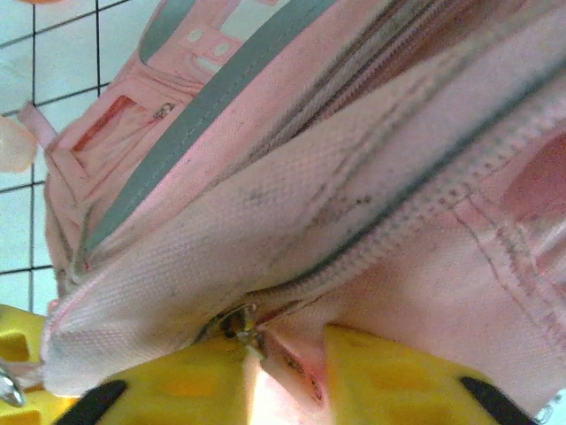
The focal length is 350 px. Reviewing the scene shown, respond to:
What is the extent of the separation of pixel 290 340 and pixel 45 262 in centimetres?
40.6

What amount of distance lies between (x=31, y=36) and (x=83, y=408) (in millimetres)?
556

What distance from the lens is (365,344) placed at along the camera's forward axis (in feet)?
0.254

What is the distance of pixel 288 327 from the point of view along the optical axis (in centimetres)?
8.8

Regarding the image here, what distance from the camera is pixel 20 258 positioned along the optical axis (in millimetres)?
402

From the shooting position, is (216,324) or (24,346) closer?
(216,324)

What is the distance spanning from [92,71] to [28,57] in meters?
0.110

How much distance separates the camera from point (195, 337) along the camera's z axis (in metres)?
0.088

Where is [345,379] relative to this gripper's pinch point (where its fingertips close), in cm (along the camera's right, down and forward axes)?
(1.0, -0.3, -2.7)

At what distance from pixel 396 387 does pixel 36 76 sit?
1.761ft

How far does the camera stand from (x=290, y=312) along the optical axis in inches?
3.42

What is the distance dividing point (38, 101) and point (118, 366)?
0.474 meters

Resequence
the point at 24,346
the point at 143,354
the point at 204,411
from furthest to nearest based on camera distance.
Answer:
the point at 24,346 > the point at 143,354 > the point at 204,411

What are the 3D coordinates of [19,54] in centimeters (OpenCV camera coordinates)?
(-34.0, -20.9, 44.8)

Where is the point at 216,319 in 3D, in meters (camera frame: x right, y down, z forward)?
(-0.016, 0.025, 0.086)

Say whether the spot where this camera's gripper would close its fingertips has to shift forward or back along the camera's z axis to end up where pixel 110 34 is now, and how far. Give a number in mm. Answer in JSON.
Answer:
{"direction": "forward", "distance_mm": 315}

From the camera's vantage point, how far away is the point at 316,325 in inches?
3.47

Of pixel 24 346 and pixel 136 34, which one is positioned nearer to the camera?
pixel 24 346

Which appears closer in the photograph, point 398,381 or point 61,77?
point 398,381

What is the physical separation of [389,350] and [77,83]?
1.543ft

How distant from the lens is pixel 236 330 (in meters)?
0.084

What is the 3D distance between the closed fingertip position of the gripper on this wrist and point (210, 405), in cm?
3.8

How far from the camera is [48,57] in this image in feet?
1.420

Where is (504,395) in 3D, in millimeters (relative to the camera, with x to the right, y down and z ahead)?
(37, 30, 58)

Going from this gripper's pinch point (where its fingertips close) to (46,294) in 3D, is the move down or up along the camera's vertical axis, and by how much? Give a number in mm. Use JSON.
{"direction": "down", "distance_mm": 52}

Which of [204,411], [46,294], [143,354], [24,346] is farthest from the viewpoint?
[46,294]

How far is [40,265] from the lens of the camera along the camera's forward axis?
1.286 ft
